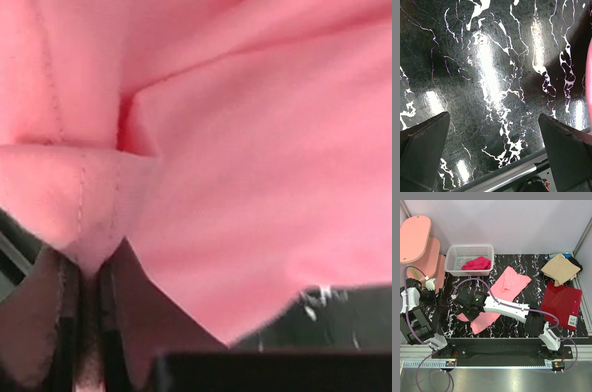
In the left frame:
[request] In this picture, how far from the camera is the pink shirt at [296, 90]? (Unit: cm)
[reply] About 22.3 centimeters from the camera.
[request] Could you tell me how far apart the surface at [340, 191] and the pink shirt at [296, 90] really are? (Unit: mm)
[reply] 48 millimeters
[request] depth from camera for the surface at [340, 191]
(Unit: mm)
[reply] The camera is 249 millimeters from the surface at [340, 191].
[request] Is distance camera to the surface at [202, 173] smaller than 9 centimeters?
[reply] Nope
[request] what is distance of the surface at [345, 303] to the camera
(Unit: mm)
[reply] I'd estimate 294 millimeters.
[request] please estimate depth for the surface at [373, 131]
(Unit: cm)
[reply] That's 23.7 centimeters.
